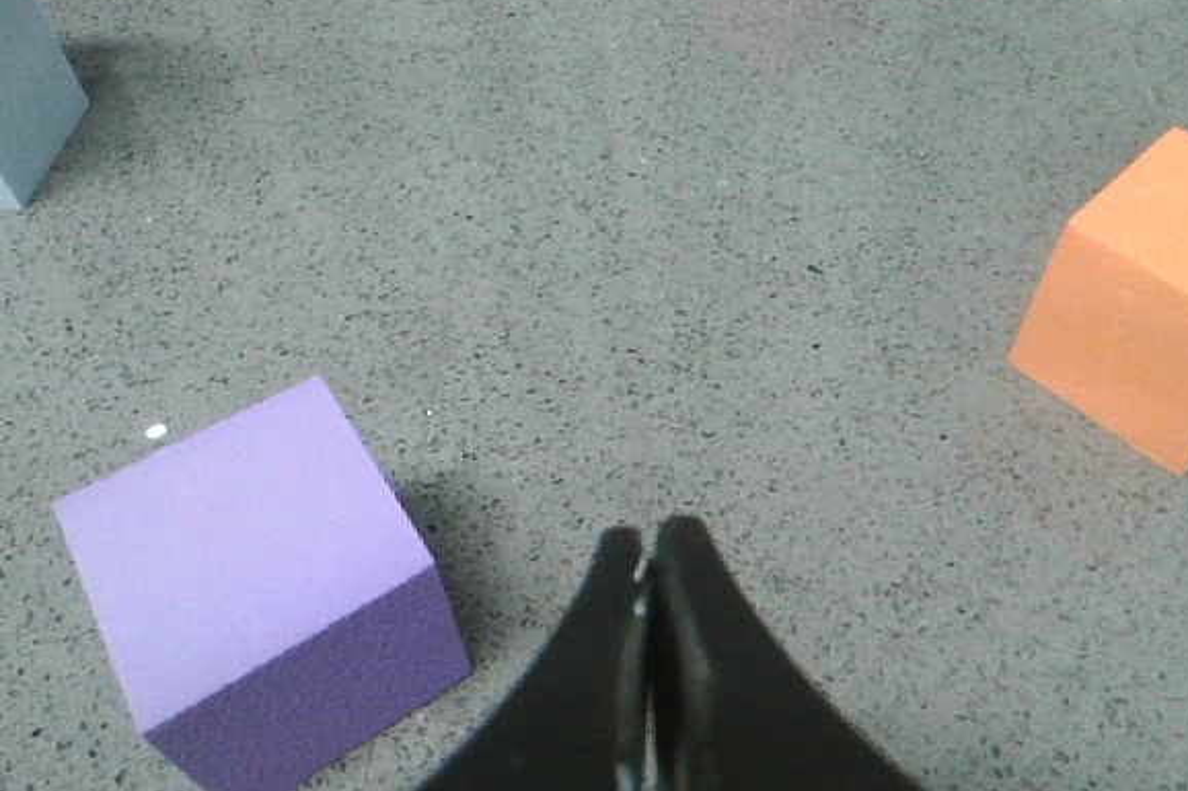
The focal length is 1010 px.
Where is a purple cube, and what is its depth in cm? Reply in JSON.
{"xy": [262, 582], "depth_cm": 20.8}
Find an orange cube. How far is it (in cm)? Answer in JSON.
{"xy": [1176, 290], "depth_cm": 26.2}
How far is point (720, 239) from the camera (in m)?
0.355
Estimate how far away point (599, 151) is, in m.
0.384
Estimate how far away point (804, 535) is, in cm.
28.3
